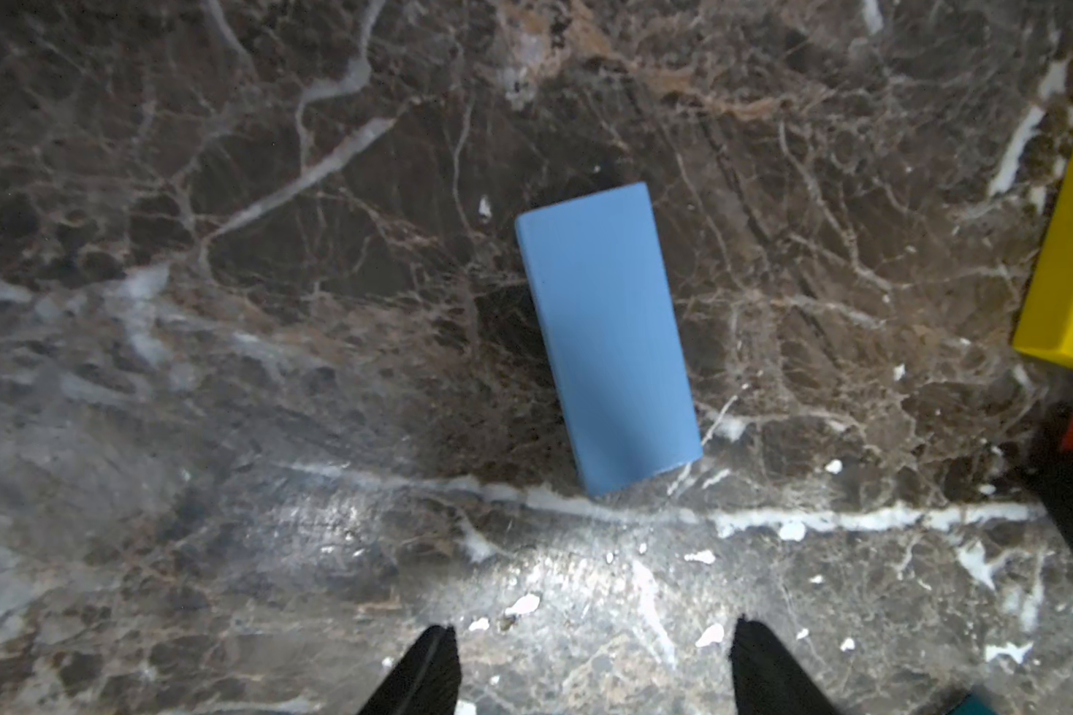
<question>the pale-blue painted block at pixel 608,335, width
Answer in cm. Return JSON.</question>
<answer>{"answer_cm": 2.9}</answer>
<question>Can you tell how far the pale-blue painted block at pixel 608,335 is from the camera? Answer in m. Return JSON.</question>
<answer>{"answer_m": 0.108}</answer>
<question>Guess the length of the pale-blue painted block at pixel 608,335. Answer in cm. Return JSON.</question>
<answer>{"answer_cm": 6.0}</answer>
